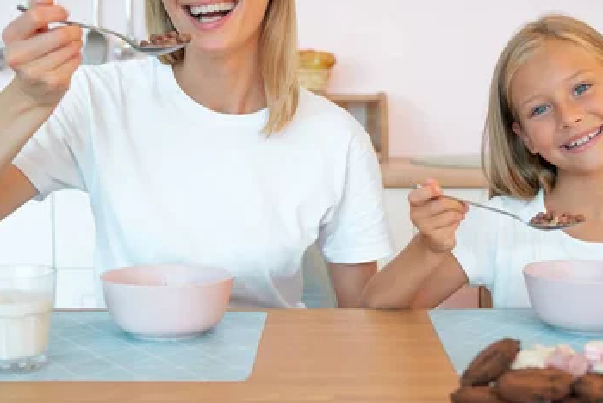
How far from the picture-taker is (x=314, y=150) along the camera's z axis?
4.66 ft

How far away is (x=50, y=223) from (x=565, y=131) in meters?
1.36

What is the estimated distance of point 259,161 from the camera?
4.60 feet

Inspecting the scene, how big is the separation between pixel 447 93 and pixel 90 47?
1057 millimetres

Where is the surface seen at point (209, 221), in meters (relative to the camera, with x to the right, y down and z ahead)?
(-0.14, 0.03, 1.38)

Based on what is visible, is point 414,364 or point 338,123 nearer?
point 414,364

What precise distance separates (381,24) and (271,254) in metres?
1.46

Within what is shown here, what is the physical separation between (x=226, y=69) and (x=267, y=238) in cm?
28

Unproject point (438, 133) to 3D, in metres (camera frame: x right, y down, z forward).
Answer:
(0.42, -0.21, 2.71)

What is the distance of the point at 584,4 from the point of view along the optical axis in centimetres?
263

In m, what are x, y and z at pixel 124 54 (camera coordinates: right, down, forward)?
(-0.51, -0.43, 2.63)

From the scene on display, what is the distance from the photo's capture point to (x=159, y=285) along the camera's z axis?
3.40ft

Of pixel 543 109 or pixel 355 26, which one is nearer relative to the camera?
pixel 543 109

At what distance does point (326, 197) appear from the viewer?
1423 millimetres

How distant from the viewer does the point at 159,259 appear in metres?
1.37

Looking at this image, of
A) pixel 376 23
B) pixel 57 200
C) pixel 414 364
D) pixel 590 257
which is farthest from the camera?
pixel 376 23

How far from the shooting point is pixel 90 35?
103 inches

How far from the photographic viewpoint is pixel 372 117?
2.65 meters

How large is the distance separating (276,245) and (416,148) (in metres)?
1.40

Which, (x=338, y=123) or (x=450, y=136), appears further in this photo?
(x=450, y=136)

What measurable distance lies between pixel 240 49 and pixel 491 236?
51 cm

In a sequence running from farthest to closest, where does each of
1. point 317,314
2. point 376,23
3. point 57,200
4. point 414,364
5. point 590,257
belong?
point 376,23, point 57,200, point 590,257, point 317,314, point 414,364

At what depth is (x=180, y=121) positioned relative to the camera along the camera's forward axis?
1414 millimetres
